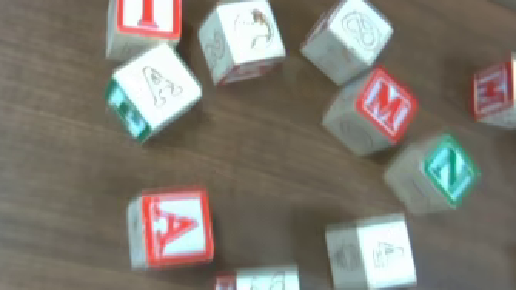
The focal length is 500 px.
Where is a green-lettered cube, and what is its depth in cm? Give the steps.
Location: (154, 88)
Opposite edges: (118, 115), (184, 65)
Size in pixels = sqrt((184 - 118)**2 + (115 - 65)**2) = 83 px
Physical size ~ 3.8 cm
Depth = focal length * physical size / size in pixels = 500 * 3.8 / 83 = 22.9 cm
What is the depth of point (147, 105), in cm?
21.5
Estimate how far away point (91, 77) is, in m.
0.241
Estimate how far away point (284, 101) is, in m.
0.271
